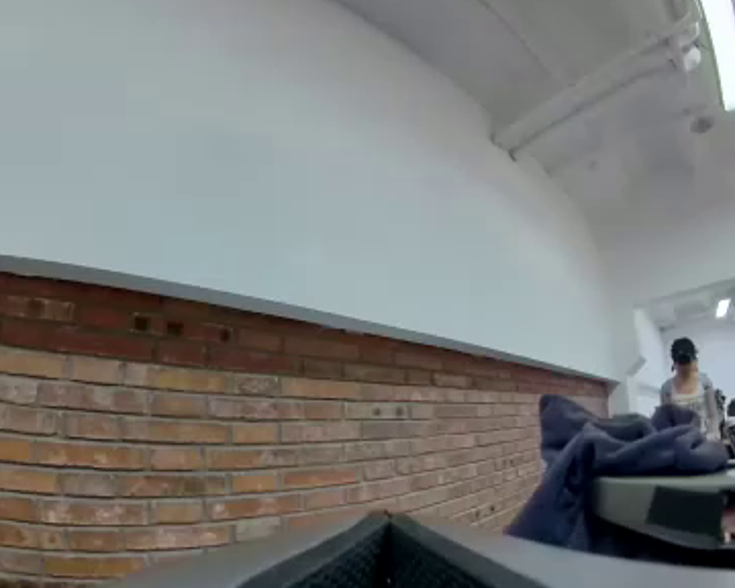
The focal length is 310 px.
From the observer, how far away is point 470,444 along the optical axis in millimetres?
1041

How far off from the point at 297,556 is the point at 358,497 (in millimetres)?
830

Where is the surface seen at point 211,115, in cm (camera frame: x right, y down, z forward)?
(-40.0, -47.6, 73.6)

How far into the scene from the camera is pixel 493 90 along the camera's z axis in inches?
71.89

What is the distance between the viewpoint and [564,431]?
0.155m

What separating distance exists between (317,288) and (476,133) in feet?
4.932

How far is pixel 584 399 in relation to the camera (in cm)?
186.7

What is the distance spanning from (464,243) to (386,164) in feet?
1.363

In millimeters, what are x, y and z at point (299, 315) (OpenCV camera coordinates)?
(-167, 50, 745)

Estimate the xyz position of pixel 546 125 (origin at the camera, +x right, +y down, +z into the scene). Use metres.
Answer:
(1.083, -1.105, 1.715)

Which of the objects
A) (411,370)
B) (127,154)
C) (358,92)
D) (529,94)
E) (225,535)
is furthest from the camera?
(529,94)

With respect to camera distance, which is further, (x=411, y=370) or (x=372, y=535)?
(x=411, y=370)

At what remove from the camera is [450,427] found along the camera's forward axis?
1.013 m

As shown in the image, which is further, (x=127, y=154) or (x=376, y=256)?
(x=376, y=256)

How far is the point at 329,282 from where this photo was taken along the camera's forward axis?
0.765 metres

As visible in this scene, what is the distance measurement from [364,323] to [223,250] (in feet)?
1.263

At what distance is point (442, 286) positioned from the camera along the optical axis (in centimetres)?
101.4

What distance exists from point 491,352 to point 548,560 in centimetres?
115.1

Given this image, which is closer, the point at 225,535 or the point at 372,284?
the point at 225,535

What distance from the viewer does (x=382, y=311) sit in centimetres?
83.2

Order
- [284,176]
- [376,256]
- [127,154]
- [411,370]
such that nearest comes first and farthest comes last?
[127,154], [284,176], [376,256], [411,370]

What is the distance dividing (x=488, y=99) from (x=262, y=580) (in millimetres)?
2436

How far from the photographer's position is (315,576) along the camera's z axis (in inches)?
2.19
